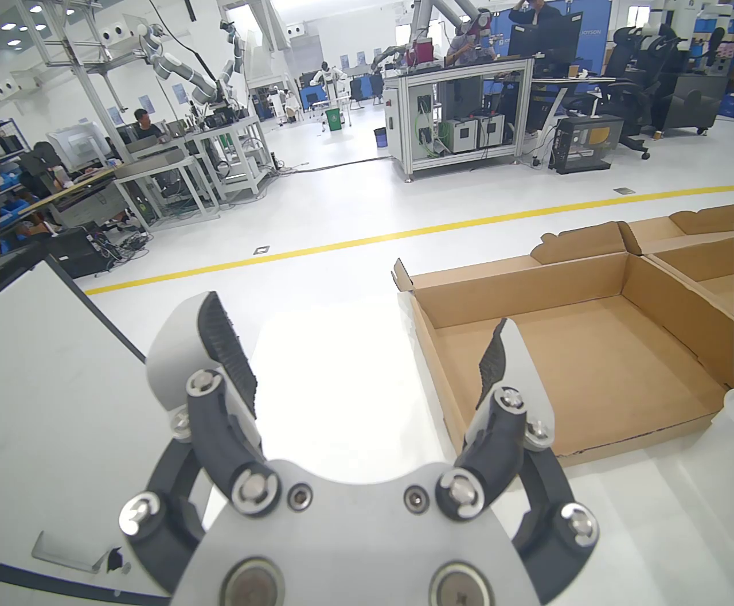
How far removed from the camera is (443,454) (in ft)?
0.92

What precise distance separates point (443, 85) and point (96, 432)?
3.50 metres

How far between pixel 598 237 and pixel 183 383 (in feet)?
1.86

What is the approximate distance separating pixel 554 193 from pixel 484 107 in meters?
1.64

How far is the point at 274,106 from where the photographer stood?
5877 mm

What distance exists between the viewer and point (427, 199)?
8.081 feet

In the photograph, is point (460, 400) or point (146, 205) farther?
point (146, 205)

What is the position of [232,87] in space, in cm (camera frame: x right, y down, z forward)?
(-162.6, -283.7, 339.8)

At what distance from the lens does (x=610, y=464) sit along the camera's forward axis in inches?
9.31

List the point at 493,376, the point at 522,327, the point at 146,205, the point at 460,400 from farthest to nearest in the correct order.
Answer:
the point at 146,205, the point at 522,327, the point at 460,400, the point at 493,376

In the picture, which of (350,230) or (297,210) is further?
(297,210)

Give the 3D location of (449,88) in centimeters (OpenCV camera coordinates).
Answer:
(91.0, -215.7, 261.7)

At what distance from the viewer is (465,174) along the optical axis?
2.73m

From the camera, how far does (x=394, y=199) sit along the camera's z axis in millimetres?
2592

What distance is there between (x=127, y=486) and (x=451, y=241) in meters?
1.95

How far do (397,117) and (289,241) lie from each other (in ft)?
5.36

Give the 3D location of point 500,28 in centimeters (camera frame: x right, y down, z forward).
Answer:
(151.6, -296.3, 267.4)

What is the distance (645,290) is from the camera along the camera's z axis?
34.5cm

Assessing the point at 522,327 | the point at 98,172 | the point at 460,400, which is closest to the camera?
the point at 460,400

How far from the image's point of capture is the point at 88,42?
268.8 centimetres

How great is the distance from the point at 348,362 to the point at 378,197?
2.57 metres

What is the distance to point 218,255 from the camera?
2.38 m

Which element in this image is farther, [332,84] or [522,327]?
[332,84]
